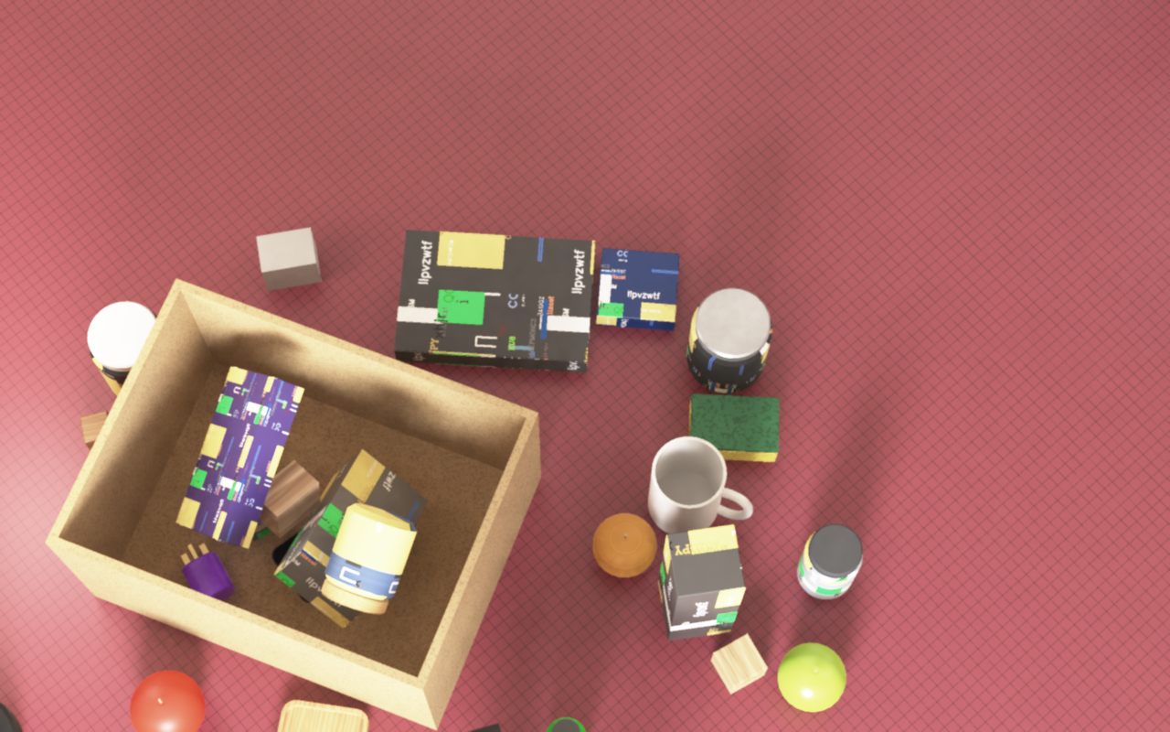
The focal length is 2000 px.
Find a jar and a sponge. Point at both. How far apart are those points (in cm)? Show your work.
Jar: pixel (728, 340), depth ≈ 215.1 cm
Sponge: pixel (737, 425), depth ≈ 219.8 cm
Difference across the image ≈ 9.3 cm
Depth difference = 219.8 - 215.1 = 4.7 cm
Total distance = √(difference across the image² + depth difference²) = √(9.3² + 4.7²) = 10.4 cm
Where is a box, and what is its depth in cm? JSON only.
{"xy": [700, 582], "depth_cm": 197.2}
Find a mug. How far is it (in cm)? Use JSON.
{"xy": [691, 483], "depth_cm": 221.0}
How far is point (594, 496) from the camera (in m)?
2.209
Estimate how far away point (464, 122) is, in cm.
236.6
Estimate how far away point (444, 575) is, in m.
2.173
